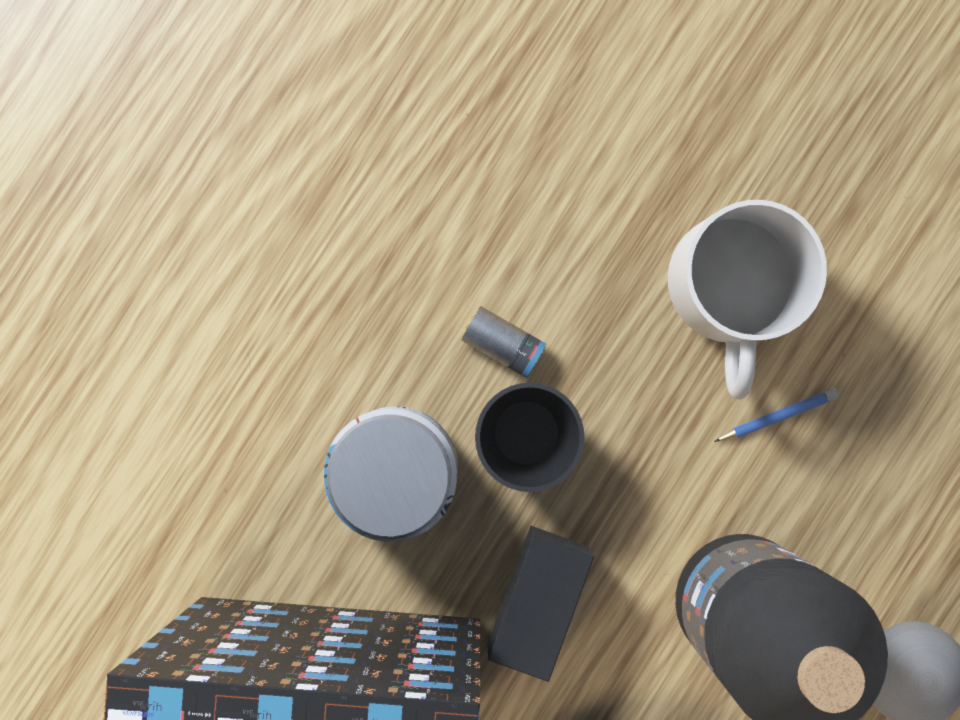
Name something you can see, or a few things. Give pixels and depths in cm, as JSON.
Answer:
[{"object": "bottle", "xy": [781, 631], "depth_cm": 92.8}, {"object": "cup", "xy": [529, 437], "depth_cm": 119.1}]

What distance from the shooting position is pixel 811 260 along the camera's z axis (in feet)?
3.663

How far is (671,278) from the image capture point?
1.173 meters

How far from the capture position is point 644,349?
1195mm

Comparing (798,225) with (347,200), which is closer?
(798,225)

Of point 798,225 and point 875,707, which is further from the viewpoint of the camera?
point 875,707

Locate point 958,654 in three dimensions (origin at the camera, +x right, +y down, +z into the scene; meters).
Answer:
(0.302, 0.186, 1.141)

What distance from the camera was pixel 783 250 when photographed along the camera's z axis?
1.191m

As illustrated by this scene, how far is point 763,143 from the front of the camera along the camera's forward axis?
1.196 meters

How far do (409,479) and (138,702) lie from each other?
257 millimetres

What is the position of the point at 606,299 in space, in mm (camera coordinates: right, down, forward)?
(83, -40, 1195)

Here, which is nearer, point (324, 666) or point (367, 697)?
point (367, 697)

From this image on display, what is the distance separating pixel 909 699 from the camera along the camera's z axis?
3.710 feet

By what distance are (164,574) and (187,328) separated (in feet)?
0.534

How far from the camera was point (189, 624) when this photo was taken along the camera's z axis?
3.513 ft

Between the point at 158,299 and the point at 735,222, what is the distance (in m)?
0.384

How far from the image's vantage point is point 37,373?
1195 mm

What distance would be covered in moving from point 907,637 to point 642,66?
406mm
